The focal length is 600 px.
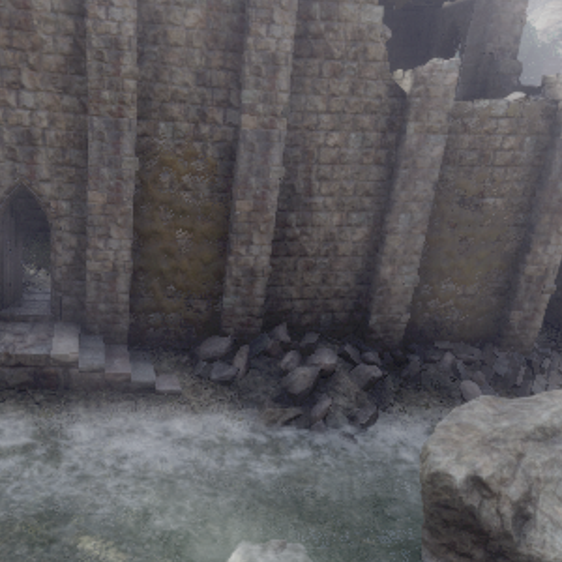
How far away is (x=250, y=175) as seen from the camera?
17.9 m

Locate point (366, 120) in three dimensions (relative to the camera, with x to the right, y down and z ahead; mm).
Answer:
(2347, -4643, 18947)

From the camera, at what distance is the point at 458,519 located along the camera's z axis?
11935 millimetres

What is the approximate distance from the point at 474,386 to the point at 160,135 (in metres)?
12.6

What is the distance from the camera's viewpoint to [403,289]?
20.5 m

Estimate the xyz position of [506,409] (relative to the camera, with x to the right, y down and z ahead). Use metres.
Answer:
(4.99, 2.98, 14.39)

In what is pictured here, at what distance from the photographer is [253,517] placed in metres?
13.4

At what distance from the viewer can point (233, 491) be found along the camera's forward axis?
14.1 meters

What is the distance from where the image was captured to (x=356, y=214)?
19695 millimetres

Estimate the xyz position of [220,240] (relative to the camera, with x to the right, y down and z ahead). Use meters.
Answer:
(-1.96, -1.19, 18.54)

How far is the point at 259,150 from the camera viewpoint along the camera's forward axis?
58.3ft

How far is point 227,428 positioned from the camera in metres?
16.2

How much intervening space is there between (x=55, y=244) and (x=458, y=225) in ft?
41.9

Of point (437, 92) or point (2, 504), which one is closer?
point (2, 504)

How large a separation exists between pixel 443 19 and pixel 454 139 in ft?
32.0

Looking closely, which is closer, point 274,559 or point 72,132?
point 274,559

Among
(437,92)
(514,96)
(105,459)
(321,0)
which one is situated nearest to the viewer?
(105,459)

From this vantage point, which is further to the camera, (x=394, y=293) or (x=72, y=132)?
(x=394, y=293)

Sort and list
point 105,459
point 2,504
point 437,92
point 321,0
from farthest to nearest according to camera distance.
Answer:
point 437,92 → point 321,0 → point 105,459 → point 2,504

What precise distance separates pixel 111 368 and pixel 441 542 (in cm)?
942

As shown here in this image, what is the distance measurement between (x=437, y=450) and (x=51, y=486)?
8.42 metres

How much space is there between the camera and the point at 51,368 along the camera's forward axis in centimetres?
1562

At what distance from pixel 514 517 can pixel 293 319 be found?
31.8 ft
